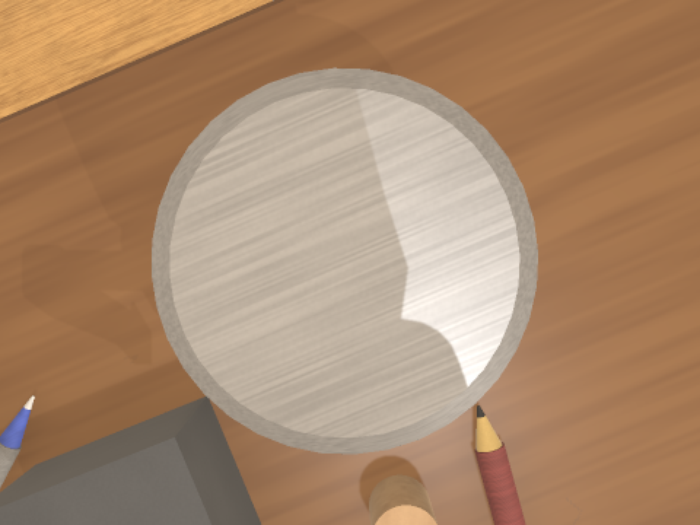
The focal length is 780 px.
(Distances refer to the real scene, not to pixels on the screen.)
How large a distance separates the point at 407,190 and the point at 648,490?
0.580 feet

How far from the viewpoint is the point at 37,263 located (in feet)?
0.822

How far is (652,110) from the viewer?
24.9cm

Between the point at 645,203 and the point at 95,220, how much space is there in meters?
0.176

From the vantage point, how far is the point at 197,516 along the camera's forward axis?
0.673ft

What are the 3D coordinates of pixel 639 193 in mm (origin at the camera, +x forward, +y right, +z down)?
(251, 92, -22)

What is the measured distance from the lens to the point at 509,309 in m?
0.130

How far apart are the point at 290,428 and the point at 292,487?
0.133 metres

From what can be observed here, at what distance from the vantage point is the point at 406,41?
0.813 feet

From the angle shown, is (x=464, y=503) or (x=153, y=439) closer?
(x=153, y=439)

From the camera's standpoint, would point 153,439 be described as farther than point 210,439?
No

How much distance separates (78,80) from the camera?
112.9 cm

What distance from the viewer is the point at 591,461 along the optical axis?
25.5 cm

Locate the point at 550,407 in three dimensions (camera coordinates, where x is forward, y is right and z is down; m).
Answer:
(0.254, 0.065, 0.047)

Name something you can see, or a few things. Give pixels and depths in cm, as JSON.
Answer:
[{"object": "cylinder", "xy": [400, 502], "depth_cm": 23.0}, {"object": "can", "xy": [344, 261], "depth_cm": 12.9}]

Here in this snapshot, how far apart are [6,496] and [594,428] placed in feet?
0.589

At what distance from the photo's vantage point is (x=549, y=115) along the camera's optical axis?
9.81 inches
